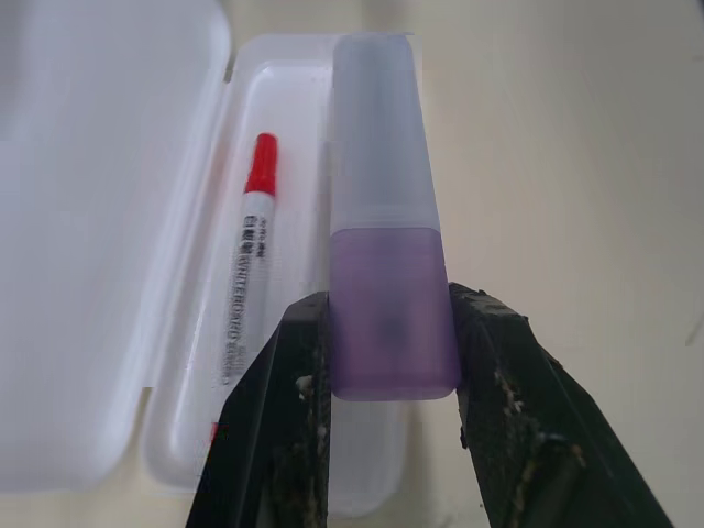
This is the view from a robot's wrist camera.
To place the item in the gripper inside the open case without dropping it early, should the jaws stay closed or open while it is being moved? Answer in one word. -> Closed
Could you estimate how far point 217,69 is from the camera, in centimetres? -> around 22.1 cm
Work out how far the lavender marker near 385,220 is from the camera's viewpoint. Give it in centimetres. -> around 10.1 cm
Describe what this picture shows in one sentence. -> A black, worn gripper holds an object with a translucent top and a purple lower part above an open white case, which has a white marker with a red cap inside it, on a pale surface.
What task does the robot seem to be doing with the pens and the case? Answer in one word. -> Packing
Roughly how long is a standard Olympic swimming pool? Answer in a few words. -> 50 metres
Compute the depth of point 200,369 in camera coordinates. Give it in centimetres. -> around 16.8 cm
